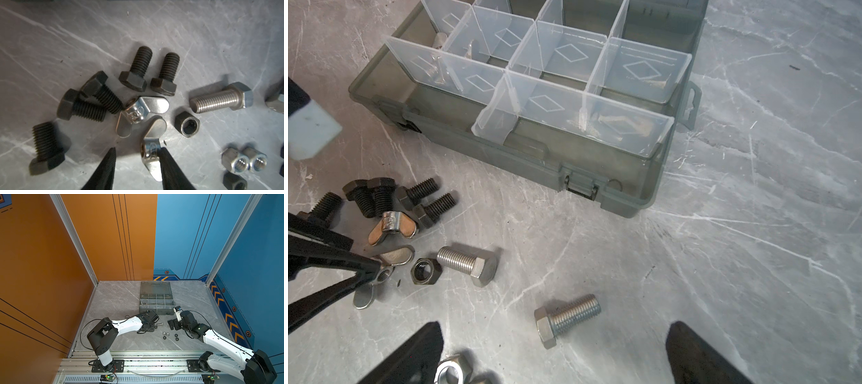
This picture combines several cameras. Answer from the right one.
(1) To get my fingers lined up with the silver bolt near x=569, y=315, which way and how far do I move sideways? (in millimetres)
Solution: Roughly 13 millimetres right for the silver bolt near x=569, y=315.
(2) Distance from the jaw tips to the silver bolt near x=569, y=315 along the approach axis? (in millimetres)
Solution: Approximately 59 millimetres.
